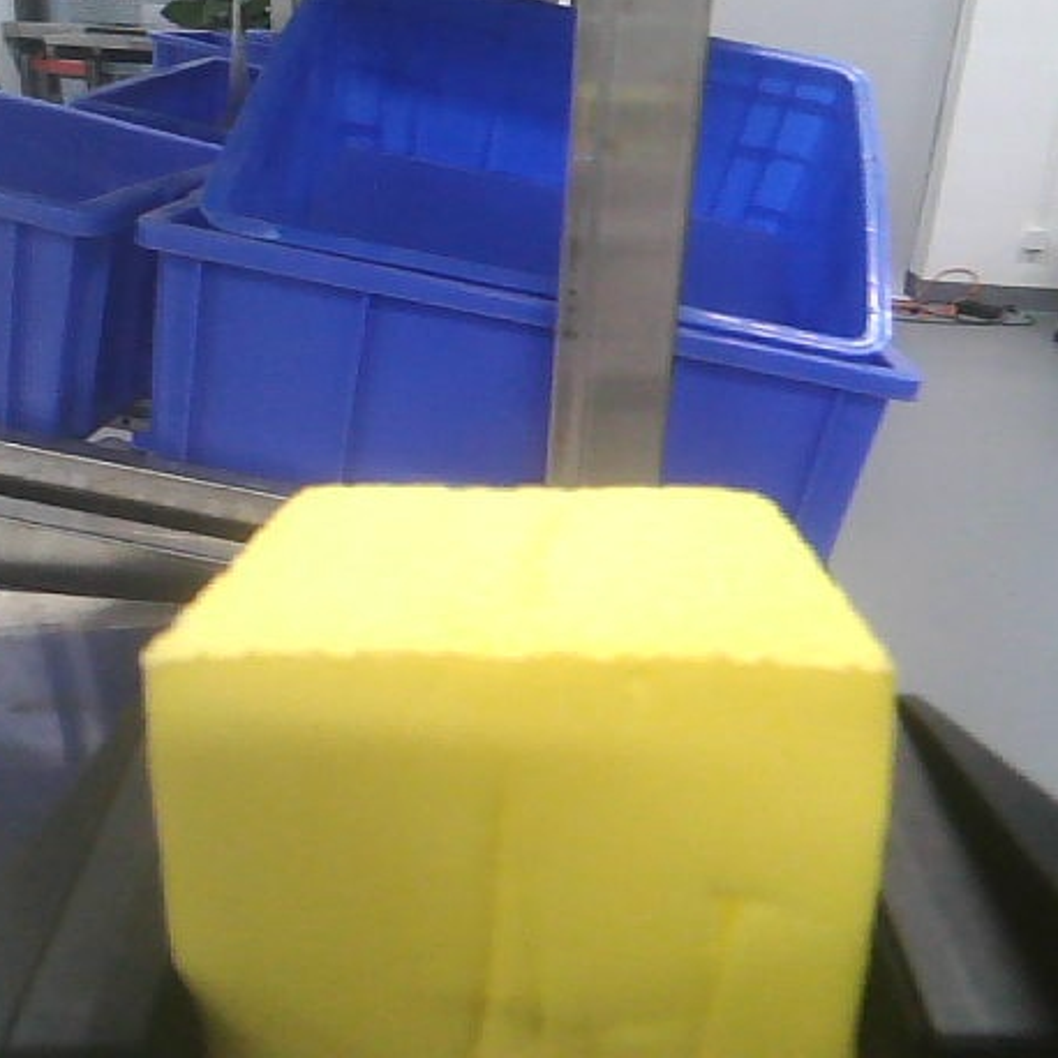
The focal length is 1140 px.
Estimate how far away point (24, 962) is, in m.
0.08
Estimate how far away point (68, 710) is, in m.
0.54
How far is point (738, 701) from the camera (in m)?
0.07
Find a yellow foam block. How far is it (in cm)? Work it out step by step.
Position in the image: (525, 768)
Opposite edges: (153, 772), (888, 772)
Size in pixels = 888 - 153 = 735 px
Actual size ≈ 4.9 cm
Depth = focal length · actual size / size in pixels = 1140 · 4.9 / 735 = 7.6 cm
